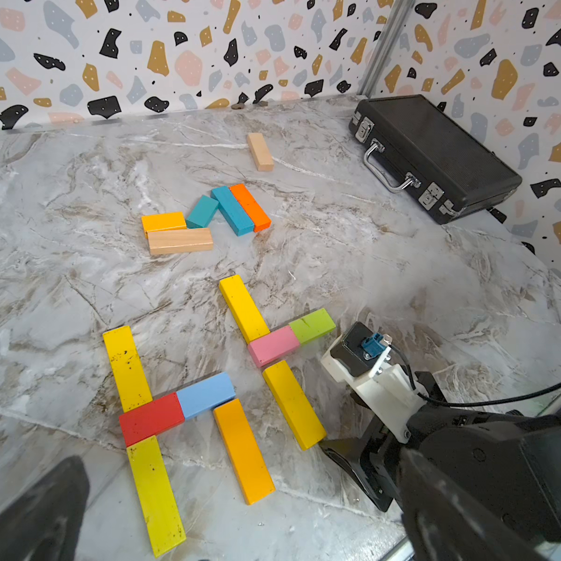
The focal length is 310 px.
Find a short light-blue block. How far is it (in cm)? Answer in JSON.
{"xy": [211, 392], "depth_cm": 34.2}
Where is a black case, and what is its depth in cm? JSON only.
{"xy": [466, 180], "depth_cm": 56.5}
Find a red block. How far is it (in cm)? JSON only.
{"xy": [158, 415], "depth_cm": 32.1}
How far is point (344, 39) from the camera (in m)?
0.716
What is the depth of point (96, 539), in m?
0.274
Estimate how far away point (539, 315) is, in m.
0.517
